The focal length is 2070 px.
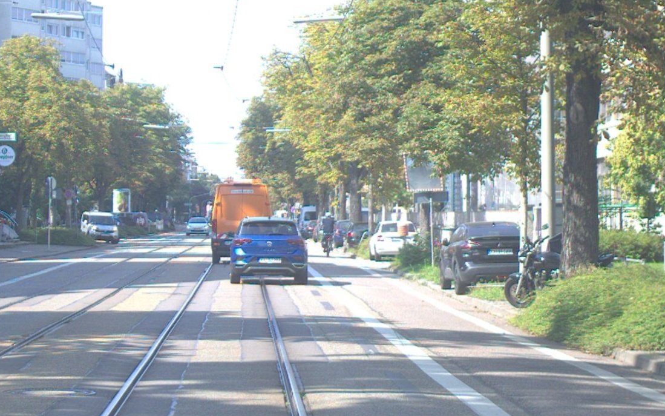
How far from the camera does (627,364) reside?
2274cm

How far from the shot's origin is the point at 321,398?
56.7 ft

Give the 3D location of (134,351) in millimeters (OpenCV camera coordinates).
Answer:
(-2186, 1577, 22815)

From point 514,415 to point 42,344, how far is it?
9.25m

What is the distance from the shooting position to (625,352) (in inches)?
980

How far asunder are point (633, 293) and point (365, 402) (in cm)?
1172

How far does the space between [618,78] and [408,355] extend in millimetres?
13028

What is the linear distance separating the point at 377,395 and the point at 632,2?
607 inches

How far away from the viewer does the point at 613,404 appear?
17203 millimetres

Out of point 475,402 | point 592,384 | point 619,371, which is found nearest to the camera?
point 475,402

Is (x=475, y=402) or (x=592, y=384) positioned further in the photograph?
(x=592, y=384)

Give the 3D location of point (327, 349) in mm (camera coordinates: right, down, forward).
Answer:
(-52, 1591, 23426)

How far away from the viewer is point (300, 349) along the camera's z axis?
77.9ft

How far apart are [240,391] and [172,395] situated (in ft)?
2.19

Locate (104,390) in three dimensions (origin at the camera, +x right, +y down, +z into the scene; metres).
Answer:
(-1.97, 1.56, 17.83)

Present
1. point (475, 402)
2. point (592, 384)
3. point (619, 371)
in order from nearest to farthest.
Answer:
point (475, 402) < point (592, 384) < point (619, 371)

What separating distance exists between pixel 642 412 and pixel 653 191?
45.1 m

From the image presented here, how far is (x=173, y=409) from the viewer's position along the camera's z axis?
16.2 meters

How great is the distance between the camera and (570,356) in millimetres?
23385

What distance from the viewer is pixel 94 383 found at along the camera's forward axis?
18.2 metres

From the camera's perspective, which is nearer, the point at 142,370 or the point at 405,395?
the point at 405,395

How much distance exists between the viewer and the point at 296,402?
55.2 feet
